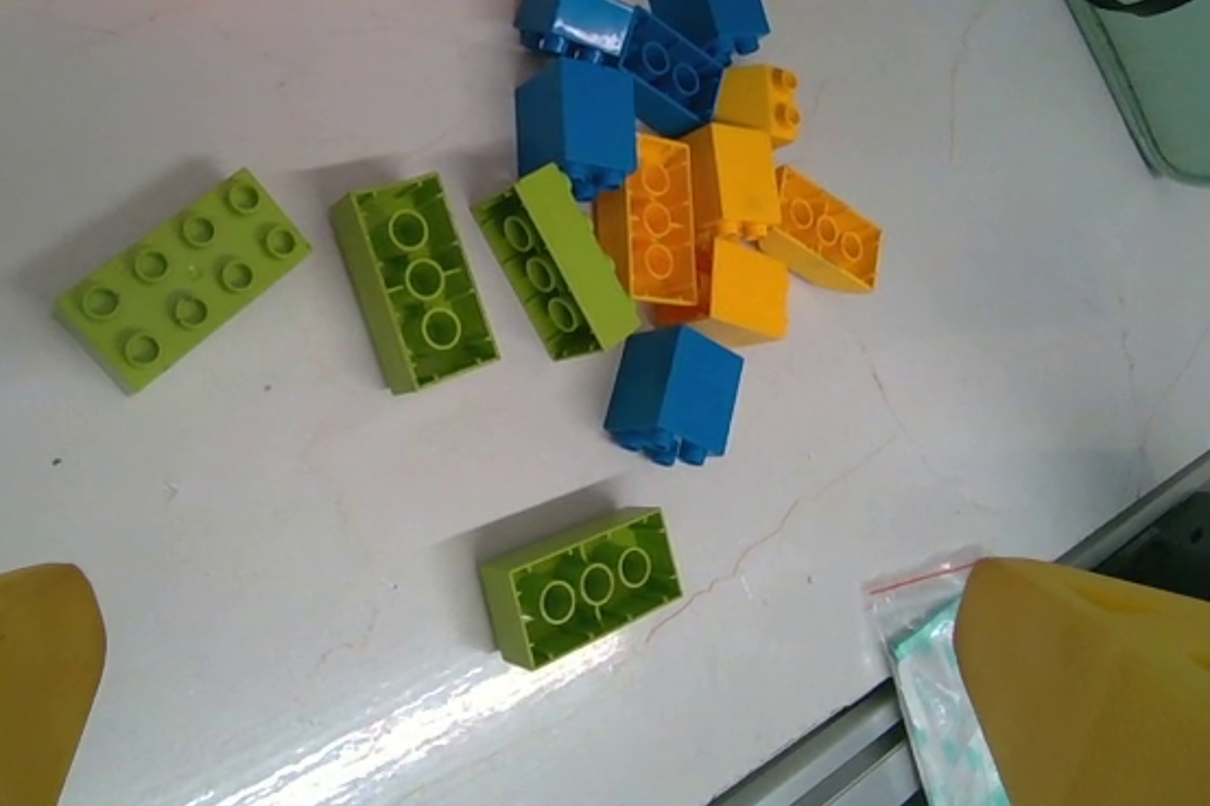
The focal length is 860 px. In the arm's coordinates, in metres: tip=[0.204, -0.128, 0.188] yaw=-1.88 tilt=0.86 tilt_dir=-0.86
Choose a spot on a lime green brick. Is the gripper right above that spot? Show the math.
Lime green brick: at (579, 584)
Going straight down, the gripper lands at: (205, 549)
Gap right in the picture ≈ 0.111 m
Gap up in the picture ≈ -0.013 m
Picture right, in the arm's axes = (cos(yaw), sin(yaw)) = (cos(-1.88), sin(-1.88)) = (-0.304, -0.953)
Picture up, in the arm's axes = (-sin(yaw), cos(yaw)) = (0.953, -0.304)
Move = gap right × picture right + gap up × picture up = 0.111 × (-0.304, -0.953) + (-0.013) × (0.953, -0.304) = (-0.046, -0.102) m
Target = tip + move = (0.204, -0.128) + (-0.046, -0.102) = (0.158, -0.230) m
Length of the move = √((-0.046)² + (-0.102)²) = 0.112 m
Lined up (within 0.02 m)? 0.112 ≥ 0.02, so no
